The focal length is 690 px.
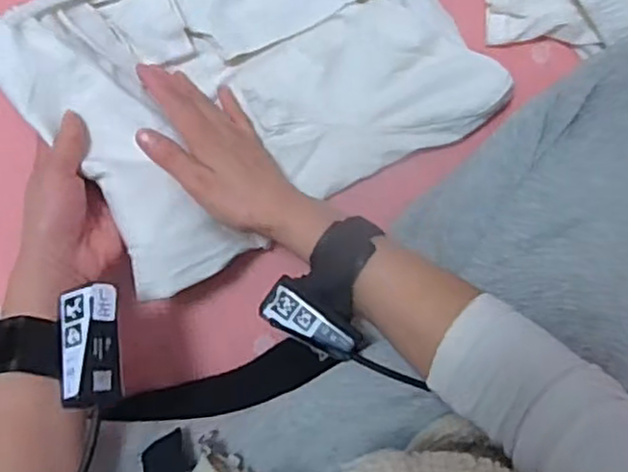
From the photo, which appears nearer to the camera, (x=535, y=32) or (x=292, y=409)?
(x=292, y=409)

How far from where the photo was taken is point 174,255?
48.3 cm

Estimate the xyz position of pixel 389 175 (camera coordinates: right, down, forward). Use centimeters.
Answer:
(6.8, -5.3, 60.9)

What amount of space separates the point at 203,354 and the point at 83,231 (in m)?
0.148

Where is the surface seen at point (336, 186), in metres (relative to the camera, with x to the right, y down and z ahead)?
(0.019, -0.040, 0.561)

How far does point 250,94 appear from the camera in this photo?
1.820 ft

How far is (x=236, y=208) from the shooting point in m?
0.467

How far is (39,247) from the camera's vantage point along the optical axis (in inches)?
17.67

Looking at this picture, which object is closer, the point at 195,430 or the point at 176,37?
the point at 195,430

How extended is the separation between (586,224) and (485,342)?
0.401 ft

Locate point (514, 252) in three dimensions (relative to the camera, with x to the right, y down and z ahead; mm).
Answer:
(139, 12, 468)

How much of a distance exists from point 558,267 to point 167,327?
299 mm

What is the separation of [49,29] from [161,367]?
26.4 centimetres

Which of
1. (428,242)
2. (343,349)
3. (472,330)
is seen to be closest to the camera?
(472,330)

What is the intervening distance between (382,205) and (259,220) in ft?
0.570

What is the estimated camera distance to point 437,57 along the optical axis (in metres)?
0.541

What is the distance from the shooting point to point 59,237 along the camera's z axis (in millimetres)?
453

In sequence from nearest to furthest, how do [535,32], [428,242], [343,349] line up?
1. [343,349]
2. [428,242]
3. [535,32]

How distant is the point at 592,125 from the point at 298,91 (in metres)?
0.226

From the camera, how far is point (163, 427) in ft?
1.566

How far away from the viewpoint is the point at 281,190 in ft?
1.592

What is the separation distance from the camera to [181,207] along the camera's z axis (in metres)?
0.488
